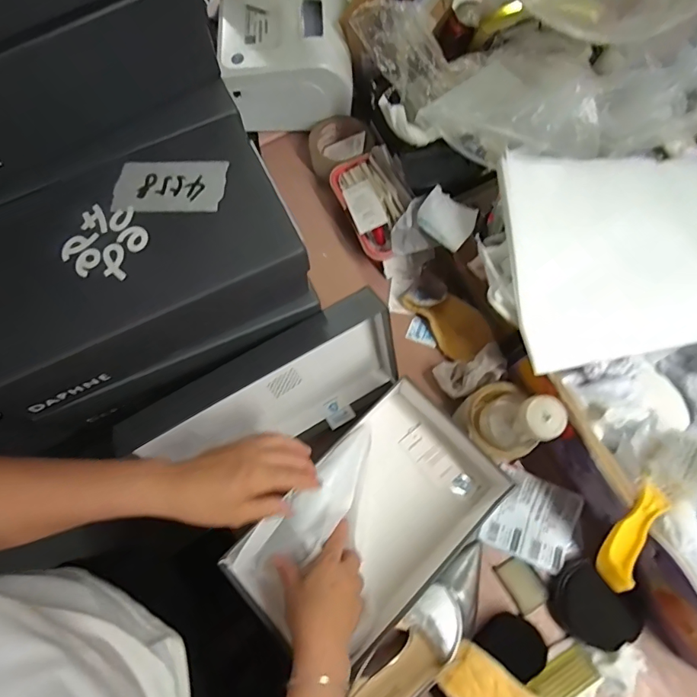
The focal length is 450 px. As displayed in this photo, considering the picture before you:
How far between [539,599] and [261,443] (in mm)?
394

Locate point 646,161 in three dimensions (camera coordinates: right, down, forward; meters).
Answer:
(0.363, -0.229, 0.558)

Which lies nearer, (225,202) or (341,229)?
(225,202)

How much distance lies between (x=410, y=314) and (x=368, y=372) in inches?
4.16

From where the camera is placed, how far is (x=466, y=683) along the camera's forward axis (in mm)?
495

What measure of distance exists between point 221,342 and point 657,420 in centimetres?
48.3

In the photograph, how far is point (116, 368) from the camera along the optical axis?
0.412 metres

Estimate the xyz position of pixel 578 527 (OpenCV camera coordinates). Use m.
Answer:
(0.283, 0.221, 0.569)

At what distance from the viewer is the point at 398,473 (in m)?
0.598

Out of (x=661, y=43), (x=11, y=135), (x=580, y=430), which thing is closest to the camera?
(x=11, y=135)

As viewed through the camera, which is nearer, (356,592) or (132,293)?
(132,293)

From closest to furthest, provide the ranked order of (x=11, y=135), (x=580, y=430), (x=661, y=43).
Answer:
(x=11, y=135) → (x=580, y=430) → (x=661, y=43)

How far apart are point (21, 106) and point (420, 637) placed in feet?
2.097

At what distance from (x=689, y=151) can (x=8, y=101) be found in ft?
2.424

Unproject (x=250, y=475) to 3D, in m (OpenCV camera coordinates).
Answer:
(-0.089, 0.114, 0.406)

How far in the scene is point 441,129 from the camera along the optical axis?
55.3 centimetres

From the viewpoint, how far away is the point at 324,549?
1.675ft

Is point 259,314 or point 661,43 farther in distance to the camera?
point 661,43

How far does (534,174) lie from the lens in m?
0.504

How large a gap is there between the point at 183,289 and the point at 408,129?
14.84 inches

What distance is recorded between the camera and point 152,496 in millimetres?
389

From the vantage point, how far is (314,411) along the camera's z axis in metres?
0.613

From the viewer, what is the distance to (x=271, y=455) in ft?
1.423
